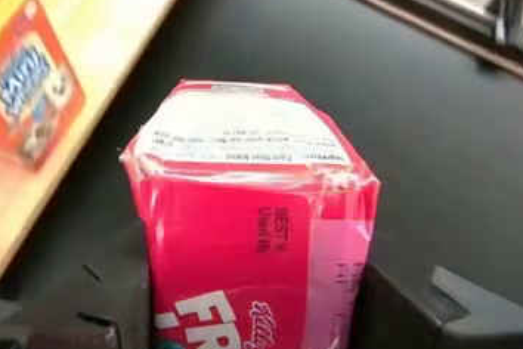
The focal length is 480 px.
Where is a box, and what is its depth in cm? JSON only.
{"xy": [247, 249], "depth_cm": 7.7}
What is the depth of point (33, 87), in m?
0.313
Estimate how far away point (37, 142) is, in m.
0.338
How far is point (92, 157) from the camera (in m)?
0.399
